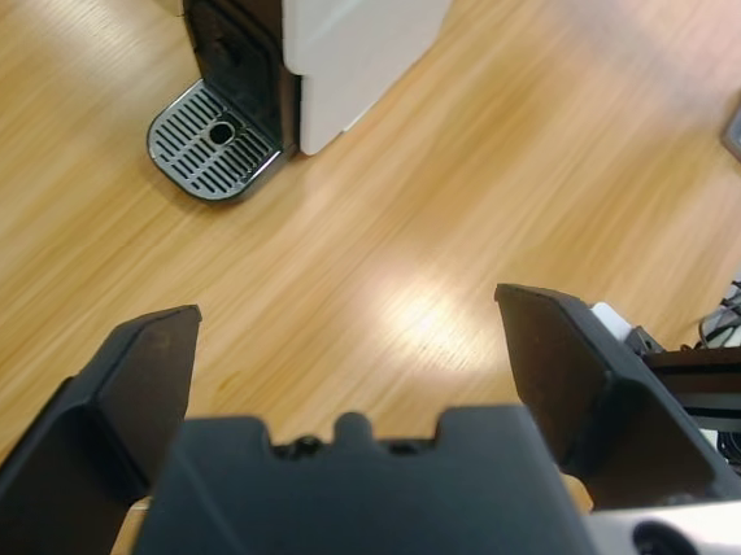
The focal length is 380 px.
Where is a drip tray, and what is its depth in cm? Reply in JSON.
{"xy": [203, 143], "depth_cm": 28.9}
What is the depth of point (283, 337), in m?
0.31
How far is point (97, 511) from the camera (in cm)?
7.8
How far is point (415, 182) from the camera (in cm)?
33.9
